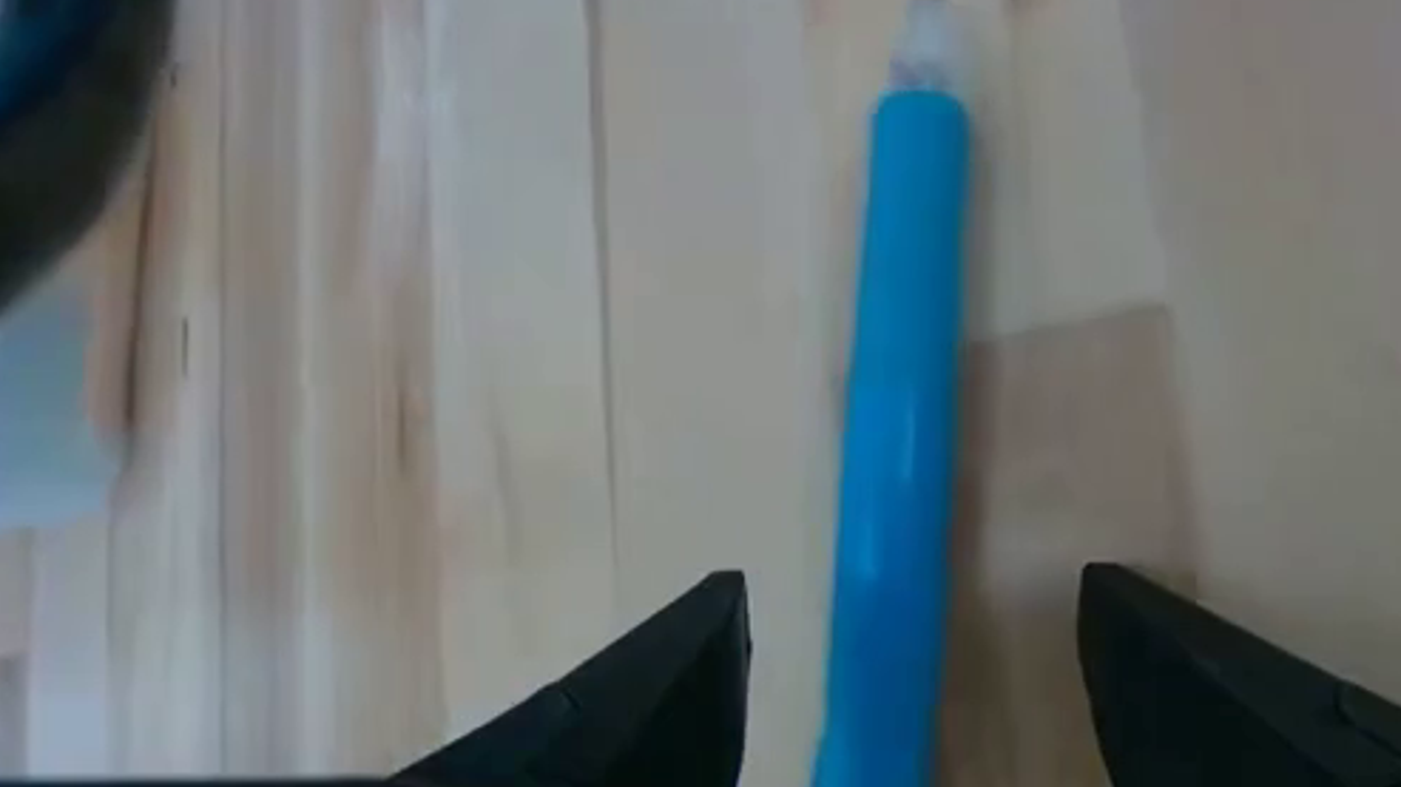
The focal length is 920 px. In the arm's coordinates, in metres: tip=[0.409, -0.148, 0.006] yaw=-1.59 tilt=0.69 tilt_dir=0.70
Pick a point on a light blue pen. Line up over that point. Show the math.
Light blue pen: at (873, 765)
Where the gripper would land: (928, 613)
Error right in the image ≈ -0.007 m
Error up in the image ≈ -0.017 m
Image right, in the arm's axes = (cos(yaw), sin(yaw)) = (cos(-1.59), sin(-1.59)) = (-0.019, -1.000)
Image up, in the arm's axes = (-sin(yaw), cos(yaw)) = (1.000, -0.019)
Move = error right · image right + error up · image up = -0.007 · (-0.019, -1.000) + (-0.017) · (1.000, -0.019) = (-0.017, 0.007) m
Goal = tip + move = (0.409, -0.148) + (-0.017, 0.007) = (0.392, -0.141) m
Distance to move = √((-0.017)² + 0.007²) = 0.018 m
Lined up to begin with (within 0.02 m)? 0.018 < 0.02, so yes
